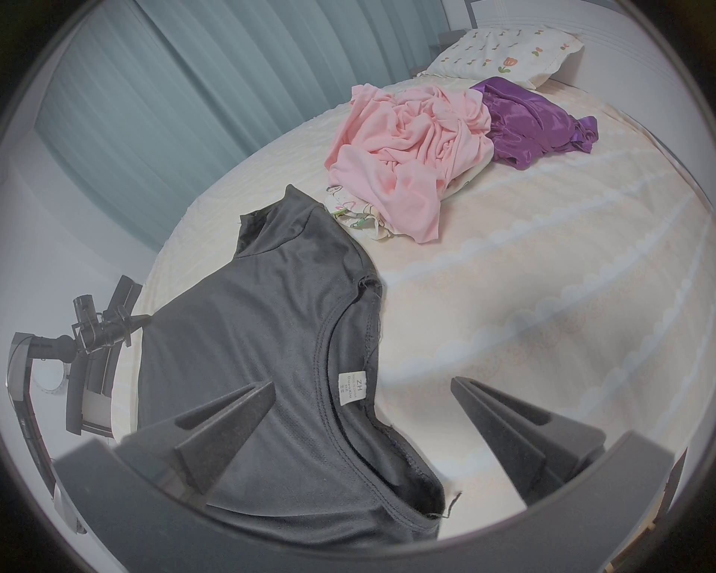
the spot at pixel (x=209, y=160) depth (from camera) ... 107.6 centimeters.
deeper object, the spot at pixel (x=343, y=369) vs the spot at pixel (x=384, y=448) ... The spot at pixel (x=343, y=369).
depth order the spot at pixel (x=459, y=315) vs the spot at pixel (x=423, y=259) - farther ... The spot at pixel (x=423, y=259).
